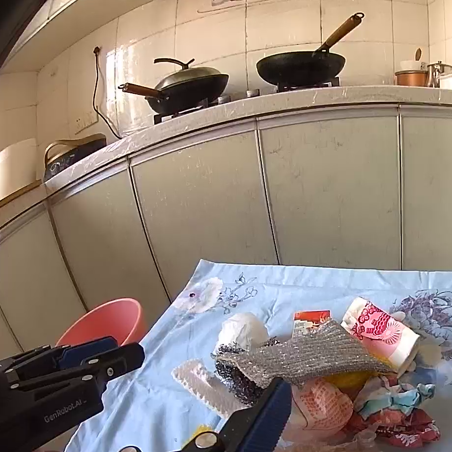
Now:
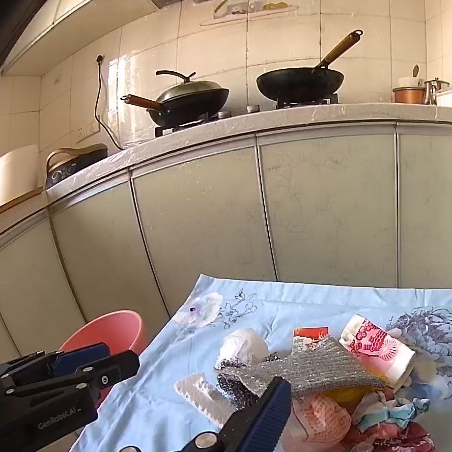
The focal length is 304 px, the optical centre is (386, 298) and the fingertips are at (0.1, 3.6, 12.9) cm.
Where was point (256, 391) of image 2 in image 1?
[253, 378]
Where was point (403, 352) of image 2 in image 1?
[407, 335]
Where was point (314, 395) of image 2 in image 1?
[314, 381]
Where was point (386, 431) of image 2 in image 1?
[389, 418]
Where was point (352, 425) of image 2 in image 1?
[354, 411]
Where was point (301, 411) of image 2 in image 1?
[300, 397]
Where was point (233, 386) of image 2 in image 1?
[231, 372]
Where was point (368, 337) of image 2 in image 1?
[370, 320]
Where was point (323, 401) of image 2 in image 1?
[324, 386]
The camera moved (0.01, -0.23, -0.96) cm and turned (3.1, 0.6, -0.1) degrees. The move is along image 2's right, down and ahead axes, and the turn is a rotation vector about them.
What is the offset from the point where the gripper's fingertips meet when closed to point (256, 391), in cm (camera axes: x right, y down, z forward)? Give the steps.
In image 1: (253, 378)
Lens distortion: too large to triangulate
Depth ~ 17.2 cm
Right of the camera ~ -8.1 cm
Down from the camera ~ 5.9 cm
From the fingertips = (right, down, depth) - fingertips = (-8.1, 5.9, 17.2) - (0.1, 3.6, 12.9) = (-8.2, 2.3, 4.3) cm
Is that point where the fingertips would close? no
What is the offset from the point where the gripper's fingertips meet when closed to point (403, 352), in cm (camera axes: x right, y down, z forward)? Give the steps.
In image 1: (407, 335)
Lens distortion: small
With the camera's turn undone = (407, 335) rotated by (-3.1, -0.6, 0.1) degrees = (404, 352)
Disparity in x = 404 - 403 = 1 px, too small to triangulate
Depth ~ 28.8 cm
Right of the camera = (x - centre x) * depth / focal length = (403 - 386) * 28.8 / 304 = 1.6 cm
Down from the camera = (y - centre y) * depth / focal length = (352 - 298) * 28.8 / 304 = 5.1 cm
From the fingertips = (right, down, depth) - fingertips = (1.6, 5.1, 28.8) - (0.1, 3.6, 12.9) = (1.5, 1.5, 15.9) cm
Is that point where the fingertips would close? no
